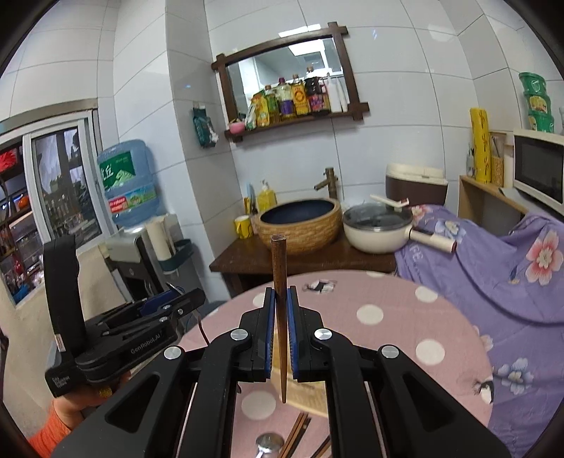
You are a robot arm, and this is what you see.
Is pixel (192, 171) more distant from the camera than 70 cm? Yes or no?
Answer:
yes
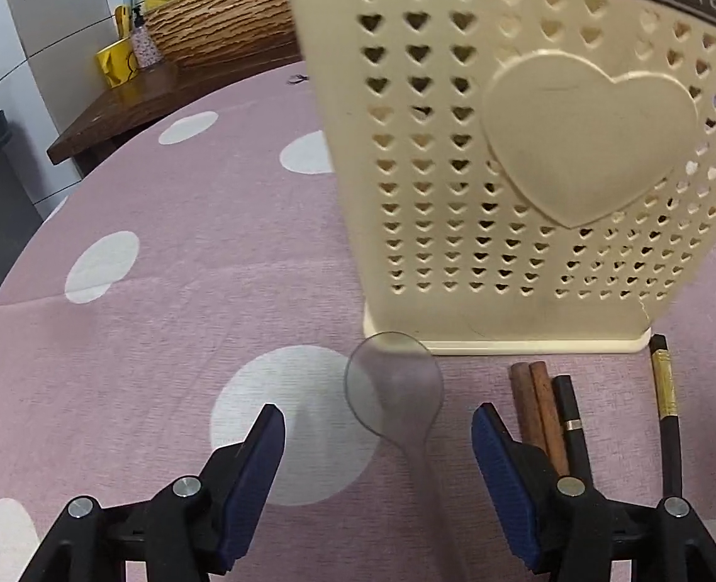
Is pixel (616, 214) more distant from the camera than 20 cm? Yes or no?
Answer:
no
